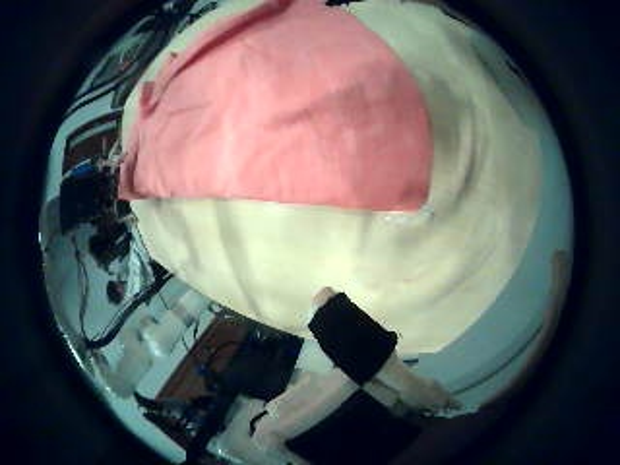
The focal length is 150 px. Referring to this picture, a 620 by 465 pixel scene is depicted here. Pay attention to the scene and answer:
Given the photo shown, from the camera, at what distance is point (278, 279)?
0.231 meters

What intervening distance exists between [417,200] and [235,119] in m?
0.193

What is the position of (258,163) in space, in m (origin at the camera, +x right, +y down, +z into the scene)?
(-0.047, -0.066, 0.137)

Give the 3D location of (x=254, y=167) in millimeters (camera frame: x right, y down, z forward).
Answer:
(-52, -63, 140)

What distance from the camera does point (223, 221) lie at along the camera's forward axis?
0.695 feet

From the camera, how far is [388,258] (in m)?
0.156

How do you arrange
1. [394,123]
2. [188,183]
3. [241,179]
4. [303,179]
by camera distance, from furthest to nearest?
[188,183]
[241,179]
[303,179]
[394,123]

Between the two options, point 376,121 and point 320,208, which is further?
point 320,208

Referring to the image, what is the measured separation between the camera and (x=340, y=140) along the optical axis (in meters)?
0.105

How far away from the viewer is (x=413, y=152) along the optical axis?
0.282 feet

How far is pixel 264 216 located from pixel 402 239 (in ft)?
0.544

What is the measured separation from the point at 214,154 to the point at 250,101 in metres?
0.077

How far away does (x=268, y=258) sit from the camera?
8.48 inches

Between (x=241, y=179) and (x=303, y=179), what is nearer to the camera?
(x=303, y=179)

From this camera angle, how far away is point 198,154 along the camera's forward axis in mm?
153

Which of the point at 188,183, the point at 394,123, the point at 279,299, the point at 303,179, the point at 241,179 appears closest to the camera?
the point at 394,123

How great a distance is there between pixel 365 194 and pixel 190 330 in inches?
79.98

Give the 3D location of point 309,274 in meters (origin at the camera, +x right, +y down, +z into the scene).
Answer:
(0.006, 0.065, 0.204)

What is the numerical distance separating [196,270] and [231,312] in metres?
0.275

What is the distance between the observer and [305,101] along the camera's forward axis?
3.94 inches

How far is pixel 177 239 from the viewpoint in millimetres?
298

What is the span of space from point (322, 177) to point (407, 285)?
7.02 inches

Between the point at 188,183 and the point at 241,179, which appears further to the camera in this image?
the point at 188,183
